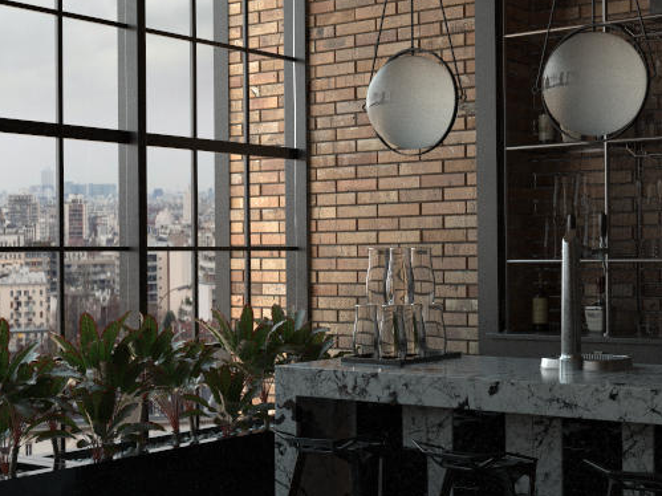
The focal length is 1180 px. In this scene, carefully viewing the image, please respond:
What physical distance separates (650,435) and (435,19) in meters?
3.17

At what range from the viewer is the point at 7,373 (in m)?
4.62

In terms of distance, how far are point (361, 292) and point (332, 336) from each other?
30 centimetres

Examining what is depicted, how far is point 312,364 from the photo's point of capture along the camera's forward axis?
428 cm

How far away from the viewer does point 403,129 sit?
415cm

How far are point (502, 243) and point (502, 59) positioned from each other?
94 cm

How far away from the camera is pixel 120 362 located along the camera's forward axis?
16.8 feet

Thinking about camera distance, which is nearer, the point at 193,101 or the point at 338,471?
the point at 338,471

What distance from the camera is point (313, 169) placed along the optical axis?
263 inches

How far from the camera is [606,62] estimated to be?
3644 mm

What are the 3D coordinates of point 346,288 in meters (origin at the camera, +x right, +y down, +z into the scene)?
(0.09, 0.22, 6.51)

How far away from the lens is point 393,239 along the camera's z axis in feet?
20.7

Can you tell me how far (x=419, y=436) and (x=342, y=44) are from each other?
9.97 ft

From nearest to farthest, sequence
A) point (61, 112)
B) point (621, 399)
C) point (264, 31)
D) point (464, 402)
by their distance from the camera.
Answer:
point (621, 399) → point (464, 402) → point (61, 112) → point (264, 31)

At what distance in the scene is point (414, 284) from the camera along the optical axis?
4.31 m

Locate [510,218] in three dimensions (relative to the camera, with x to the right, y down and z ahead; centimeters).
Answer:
(92, -15, 600)

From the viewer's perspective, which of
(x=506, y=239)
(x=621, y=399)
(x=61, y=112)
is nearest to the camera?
(x=621, y=399)

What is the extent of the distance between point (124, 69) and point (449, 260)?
1.88 m

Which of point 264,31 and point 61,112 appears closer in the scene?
point 61,112

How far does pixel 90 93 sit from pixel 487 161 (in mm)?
1956

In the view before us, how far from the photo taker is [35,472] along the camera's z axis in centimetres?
467

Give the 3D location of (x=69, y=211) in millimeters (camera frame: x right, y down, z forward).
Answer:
(-1193, -167, 5503)
